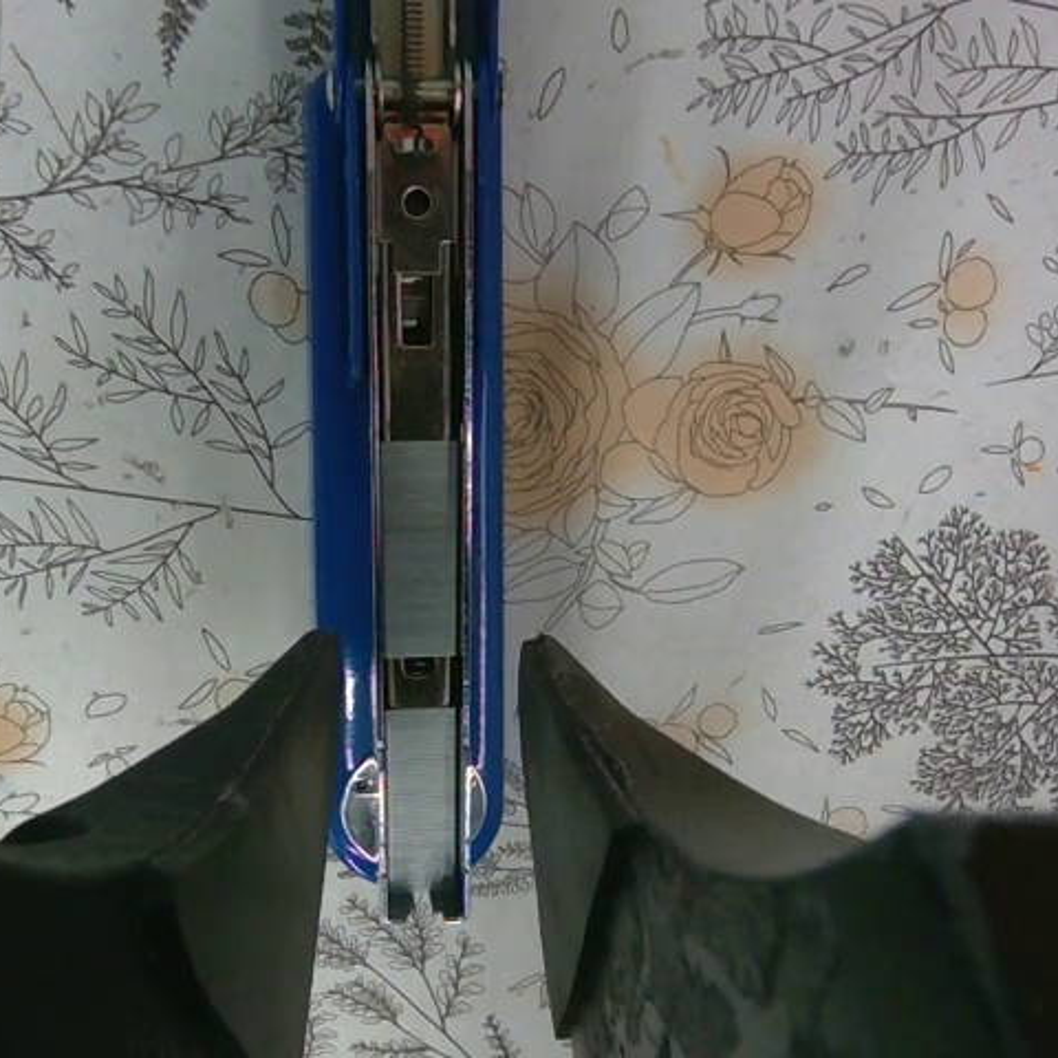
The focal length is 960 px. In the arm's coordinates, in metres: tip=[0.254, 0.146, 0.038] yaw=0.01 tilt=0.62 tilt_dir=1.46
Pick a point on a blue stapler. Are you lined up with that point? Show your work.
Blue stapler: at (402, 104)
Going straight down, the gripper lands at: (426, 640)
Offset right in the image: about -0.003 m
Offset up in the image: about 0.081 m
Image right, in the arm's axes = (cos(yaw), sin(yaw)) = (cos(0.01), sin(0.01)) = (1.000, 0.010)
Image up, in the arm's axes = (-sin(yaw), cos(yaw)) = (-0.010, 1.000)
Move = offset right * image right + offset up * image up = -0.003 * (1.000, 0.010) + 0.081 * (-0.010, 1.000) = (-0.004, 0.081) m
Target = tip + move = (0.254, 0.146) + (-0.004, 0.081) = (0.250, 0.227) m
Distance to move = sqrt((-0.004)^2 + 0.081^2) = 0.081 m
Lined up (within 0.02 m)? 0.081 >= 0.02, so no
